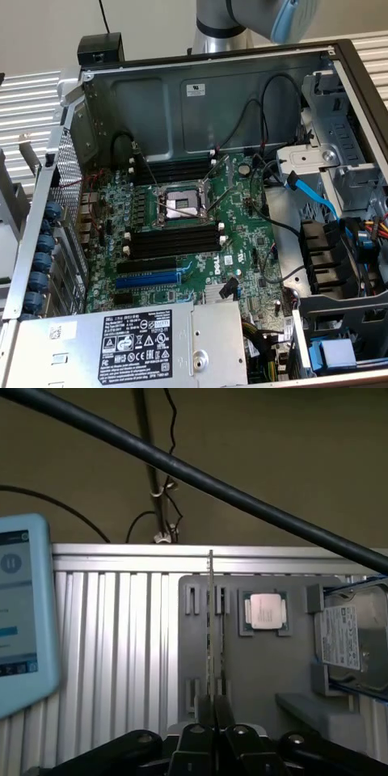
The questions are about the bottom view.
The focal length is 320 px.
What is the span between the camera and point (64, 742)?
0.364 meters

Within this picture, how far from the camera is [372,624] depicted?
0.277 metres

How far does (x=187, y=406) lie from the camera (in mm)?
1414

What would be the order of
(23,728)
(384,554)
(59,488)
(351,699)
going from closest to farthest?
(23,728) < (351,699) < (384,554) < (59,488)

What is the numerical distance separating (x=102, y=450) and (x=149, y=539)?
448 mm

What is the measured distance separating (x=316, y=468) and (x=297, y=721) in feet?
4.173

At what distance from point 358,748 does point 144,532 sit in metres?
1.134

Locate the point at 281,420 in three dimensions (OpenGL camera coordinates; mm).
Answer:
(387, 720, -1424)

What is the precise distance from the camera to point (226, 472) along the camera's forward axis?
1.357 meters

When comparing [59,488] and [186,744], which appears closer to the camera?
[186,744]

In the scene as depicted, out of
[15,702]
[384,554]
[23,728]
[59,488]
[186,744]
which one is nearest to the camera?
[186,744]

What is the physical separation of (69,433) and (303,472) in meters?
1.021

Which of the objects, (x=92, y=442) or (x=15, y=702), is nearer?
(x=15, y=702)

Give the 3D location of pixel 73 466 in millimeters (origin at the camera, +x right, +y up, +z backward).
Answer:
(-505, 484, -1325)

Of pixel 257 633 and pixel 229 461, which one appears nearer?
pixel 257 633

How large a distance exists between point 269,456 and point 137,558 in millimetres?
1172

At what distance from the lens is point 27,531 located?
364mm

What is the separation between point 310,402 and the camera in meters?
1.453

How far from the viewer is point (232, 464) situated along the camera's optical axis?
53.79 inches

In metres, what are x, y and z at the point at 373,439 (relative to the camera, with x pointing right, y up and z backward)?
(0.804, 0.638, -1.431)

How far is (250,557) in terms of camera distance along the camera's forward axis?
41.6 centimetres

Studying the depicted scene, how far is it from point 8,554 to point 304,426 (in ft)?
4.720

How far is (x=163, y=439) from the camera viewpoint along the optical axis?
4.514ft
